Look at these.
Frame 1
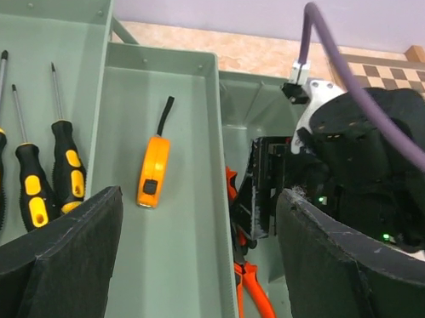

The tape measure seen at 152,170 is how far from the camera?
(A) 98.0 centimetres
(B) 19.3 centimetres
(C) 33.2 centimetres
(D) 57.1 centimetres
C
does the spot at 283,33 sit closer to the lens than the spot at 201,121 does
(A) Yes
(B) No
B
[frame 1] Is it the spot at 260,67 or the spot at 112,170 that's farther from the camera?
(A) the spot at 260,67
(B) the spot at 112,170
A
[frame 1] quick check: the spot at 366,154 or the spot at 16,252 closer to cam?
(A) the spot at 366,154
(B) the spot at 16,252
B
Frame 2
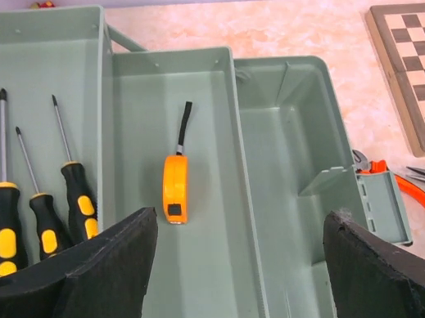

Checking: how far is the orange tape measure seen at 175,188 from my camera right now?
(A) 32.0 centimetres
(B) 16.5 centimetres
A
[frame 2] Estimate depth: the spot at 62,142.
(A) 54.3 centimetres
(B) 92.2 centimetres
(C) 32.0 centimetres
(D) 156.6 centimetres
C
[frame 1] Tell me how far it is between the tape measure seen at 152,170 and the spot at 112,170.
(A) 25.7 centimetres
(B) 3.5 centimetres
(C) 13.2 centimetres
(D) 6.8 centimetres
D
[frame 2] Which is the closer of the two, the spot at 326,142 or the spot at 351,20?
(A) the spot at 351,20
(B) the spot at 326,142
B
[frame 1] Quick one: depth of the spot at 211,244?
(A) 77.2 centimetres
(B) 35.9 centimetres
B
